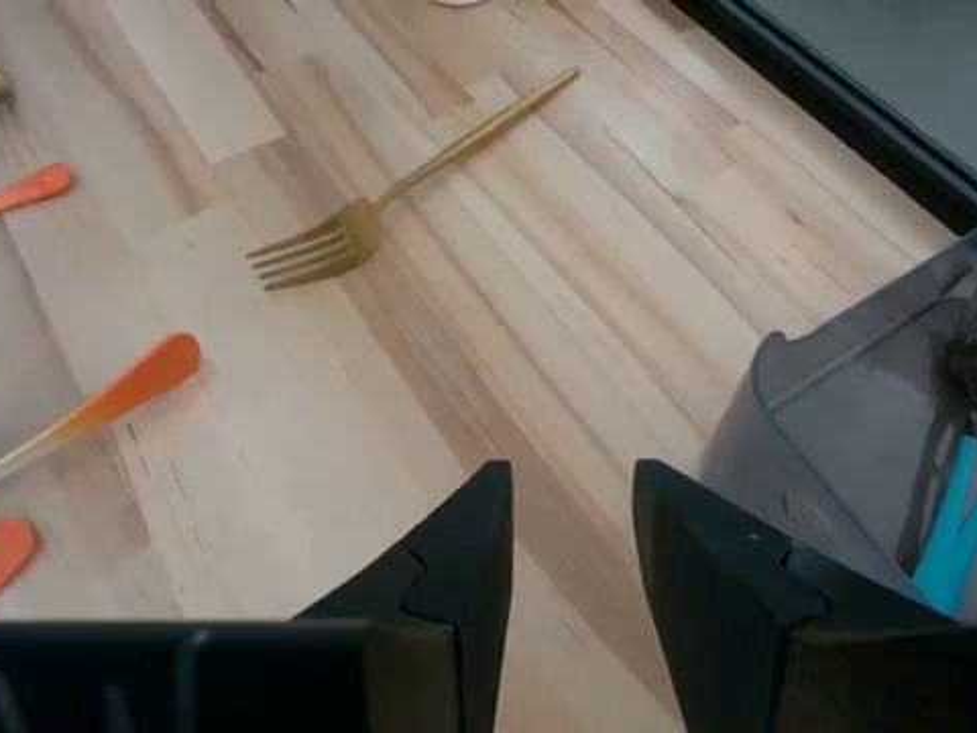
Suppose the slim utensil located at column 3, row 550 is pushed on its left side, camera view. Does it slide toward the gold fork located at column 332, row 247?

yes

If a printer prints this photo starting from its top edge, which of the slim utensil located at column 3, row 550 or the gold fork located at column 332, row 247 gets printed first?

the gold fork

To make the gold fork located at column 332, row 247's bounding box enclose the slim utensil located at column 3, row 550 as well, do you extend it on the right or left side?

left

